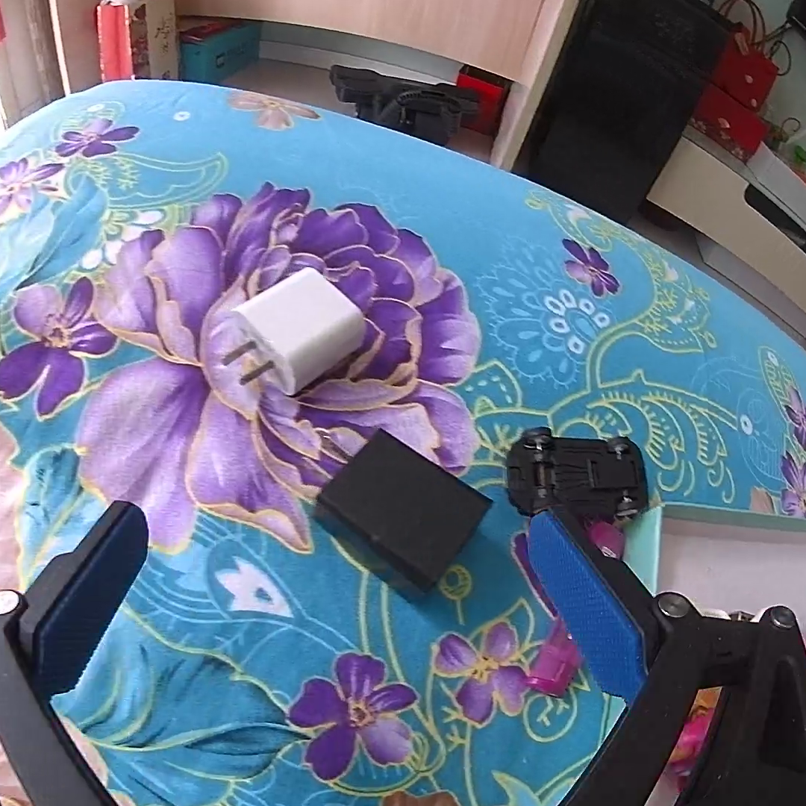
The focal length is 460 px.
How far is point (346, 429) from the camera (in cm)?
19.0
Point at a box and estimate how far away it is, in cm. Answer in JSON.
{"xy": [137, 38], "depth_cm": 89.0}
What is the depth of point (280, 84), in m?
1.252
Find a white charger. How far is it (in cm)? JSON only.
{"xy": [298, 327], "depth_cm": 18.7}
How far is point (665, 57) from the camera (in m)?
0.663
